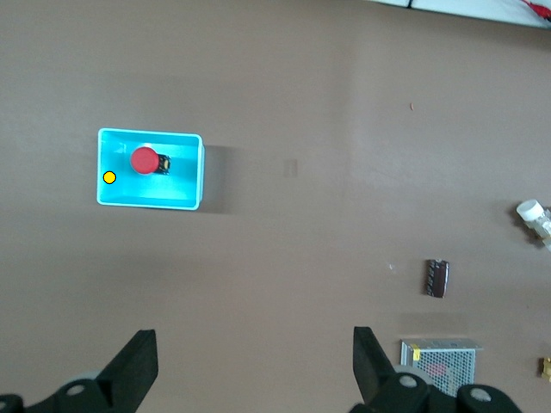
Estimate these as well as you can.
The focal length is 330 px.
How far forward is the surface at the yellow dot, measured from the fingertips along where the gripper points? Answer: About 33.8 centimetres.
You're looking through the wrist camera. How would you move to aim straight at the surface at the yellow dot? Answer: Left by 24.1 centimetres and up by 8.1 centimetres.
